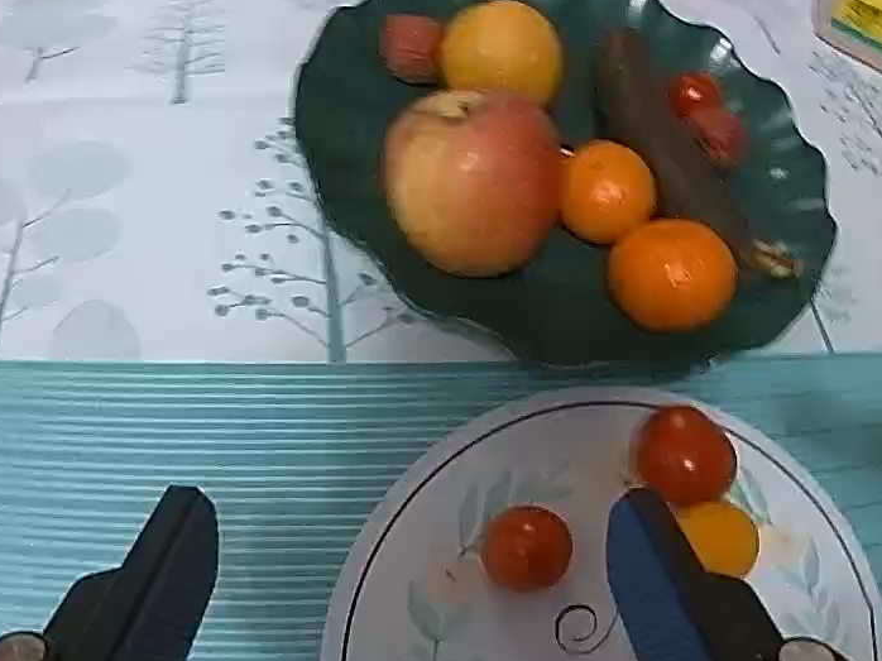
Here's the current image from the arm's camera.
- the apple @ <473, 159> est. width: 60 millimeters
